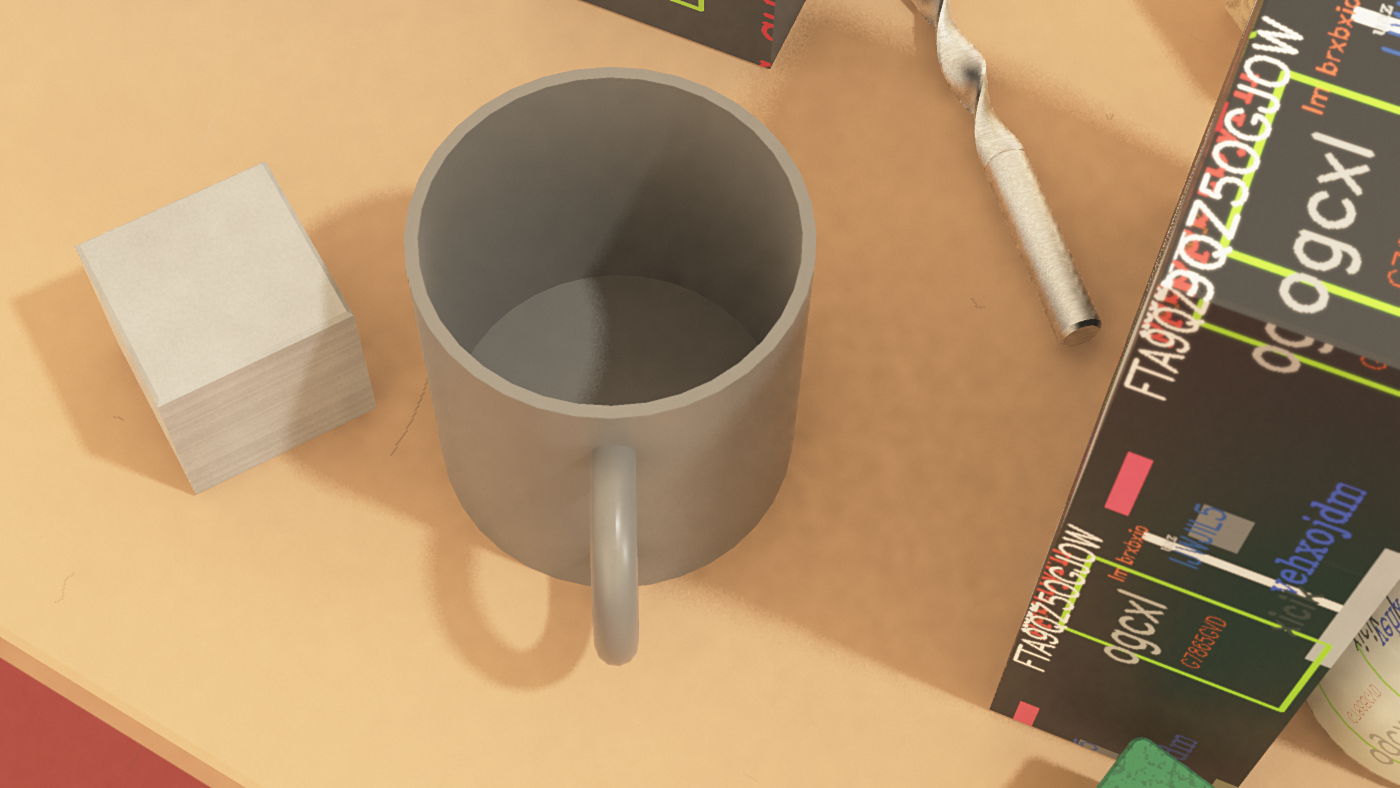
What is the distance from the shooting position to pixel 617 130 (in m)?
0.518

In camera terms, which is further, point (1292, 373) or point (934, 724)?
point (934, 724)

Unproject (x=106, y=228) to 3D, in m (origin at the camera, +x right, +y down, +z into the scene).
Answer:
(-0.159, -0.044, 0.586)

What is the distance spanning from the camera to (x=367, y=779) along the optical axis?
516mm

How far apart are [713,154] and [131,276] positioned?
142mm

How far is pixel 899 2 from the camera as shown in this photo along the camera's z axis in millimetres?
626

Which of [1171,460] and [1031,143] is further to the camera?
[1031,143]

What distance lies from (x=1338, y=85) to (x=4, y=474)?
34.6 cm

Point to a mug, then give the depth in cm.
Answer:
(613, 303), 57.3 cm

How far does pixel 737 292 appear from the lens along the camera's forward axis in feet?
1.835

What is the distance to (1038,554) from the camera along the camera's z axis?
54.6 centimetres

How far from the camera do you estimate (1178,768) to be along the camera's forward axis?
1.581 ft

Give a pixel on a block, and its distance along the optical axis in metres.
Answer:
[230,325], 0.515 metres

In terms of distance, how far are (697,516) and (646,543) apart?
0.014 m

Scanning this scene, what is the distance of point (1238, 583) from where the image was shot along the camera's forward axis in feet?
1.385

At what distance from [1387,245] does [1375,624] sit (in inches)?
5.89

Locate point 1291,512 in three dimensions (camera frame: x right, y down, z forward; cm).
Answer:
(10.6, 2.1, 39.2)

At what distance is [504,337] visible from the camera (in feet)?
1.863
